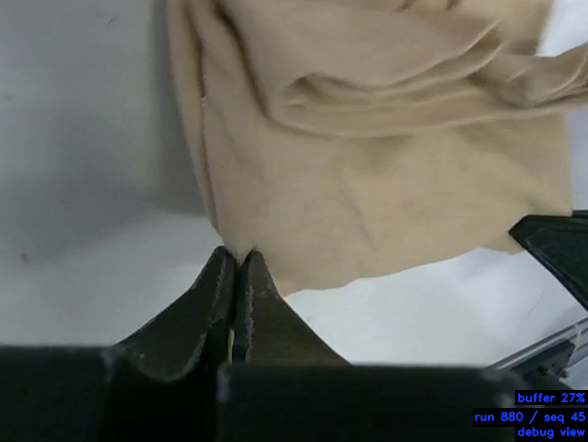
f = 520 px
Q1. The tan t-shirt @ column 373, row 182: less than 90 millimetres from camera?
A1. No.

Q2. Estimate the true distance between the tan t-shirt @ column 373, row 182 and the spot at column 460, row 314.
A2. 226 millimetres.

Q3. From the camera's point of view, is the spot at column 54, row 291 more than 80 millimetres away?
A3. Yes.

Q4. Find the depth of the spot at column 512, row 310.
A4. 461 millimetres.

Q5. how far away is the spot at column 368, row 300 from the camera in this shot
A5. 304 millimetres.

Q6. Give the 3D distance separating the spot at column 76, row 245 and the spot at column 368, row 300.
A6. 181 millimetres.

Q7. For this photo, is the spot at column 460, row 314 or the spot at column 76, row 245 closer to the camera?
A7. The spot at column 76, row 245.

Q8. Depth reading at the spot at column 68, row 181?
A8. 157 millimetres.

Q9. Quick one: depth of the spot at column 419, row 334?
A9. 365 millimetres.

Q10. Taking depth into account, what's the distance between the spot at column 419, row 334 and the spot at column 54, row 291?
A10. 261 millimetres.

